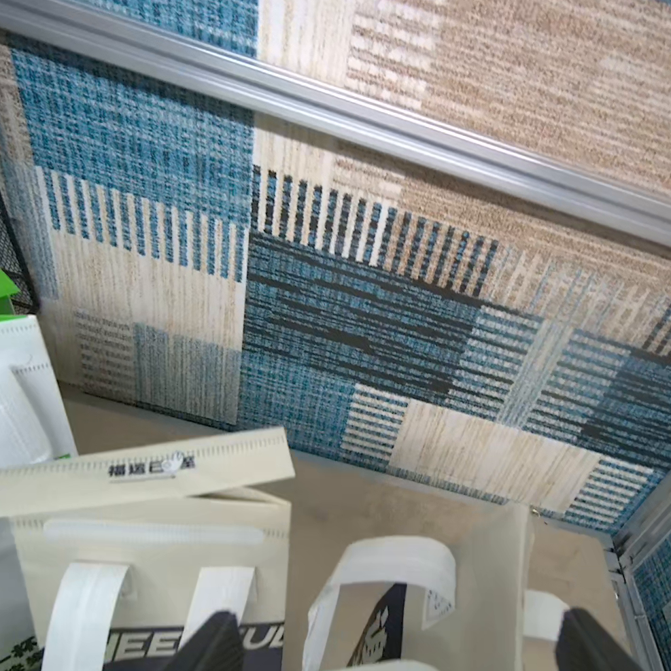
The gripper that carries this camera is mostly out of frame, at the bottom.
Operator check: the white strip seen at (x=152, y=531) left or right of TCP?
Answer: left
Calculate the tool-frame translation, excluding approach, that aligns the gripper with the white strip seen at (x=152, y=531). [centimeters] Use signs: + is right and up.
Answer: [-12, -7]
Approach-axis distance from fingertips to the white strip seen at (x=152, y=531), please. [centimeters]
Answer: 10
